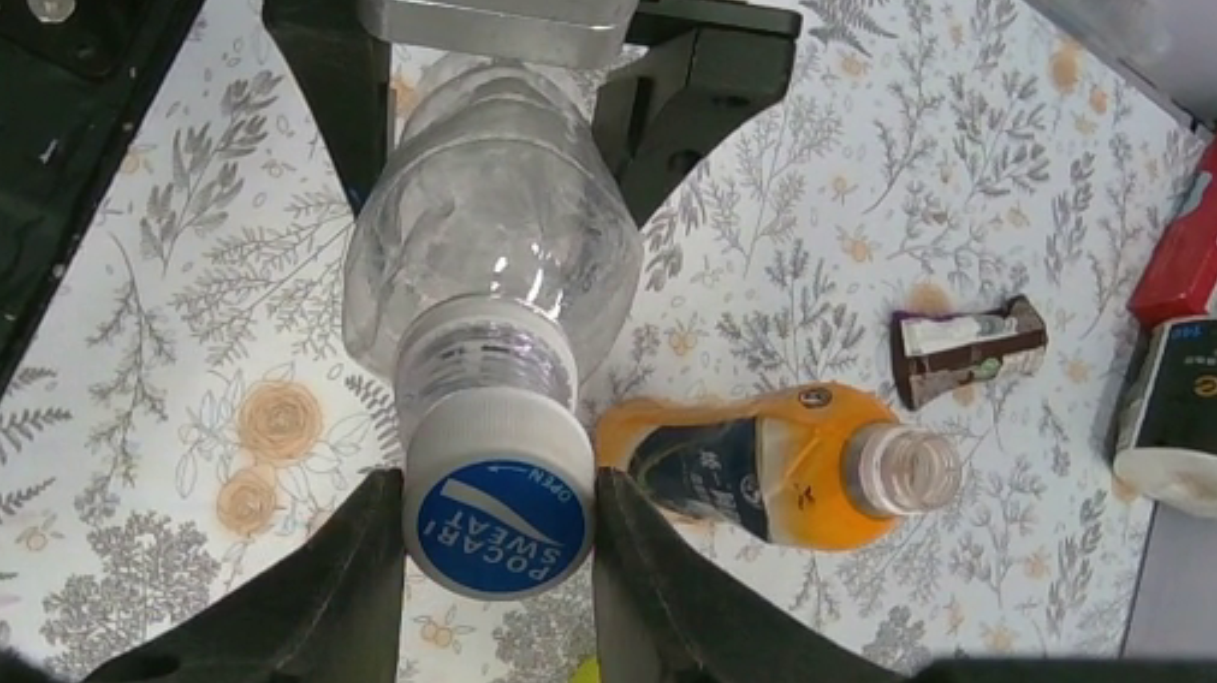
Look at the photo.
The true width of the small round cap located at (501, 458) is 1.0 inches.
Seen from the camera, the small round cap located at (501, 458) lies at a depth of 5.0 inches.
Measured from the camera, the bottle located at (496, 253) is 6.9 inches away.
